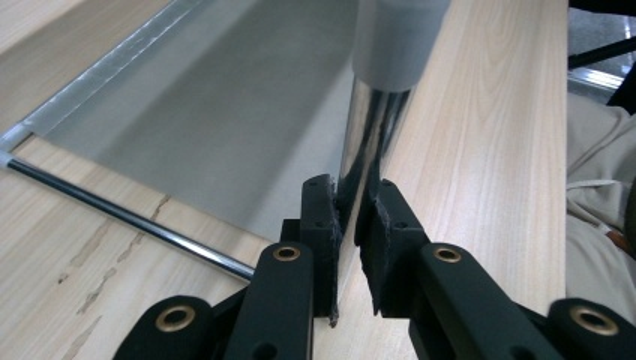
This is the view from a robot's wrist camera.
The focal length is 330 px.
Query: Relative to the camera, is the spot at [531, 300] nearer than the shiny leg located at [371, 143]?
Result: no
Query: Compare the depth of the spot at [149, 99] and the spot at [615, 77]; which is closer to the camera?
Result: the spot at [149, 99]
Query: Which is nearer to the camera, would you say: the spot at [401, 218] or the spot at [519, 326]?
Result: the spot at [519, 326]
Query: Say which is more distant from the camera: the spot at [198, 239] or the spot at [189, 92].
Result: the spot at [189, 92]
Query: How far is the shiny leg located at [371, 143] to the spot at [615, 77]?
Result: 166.3 cm
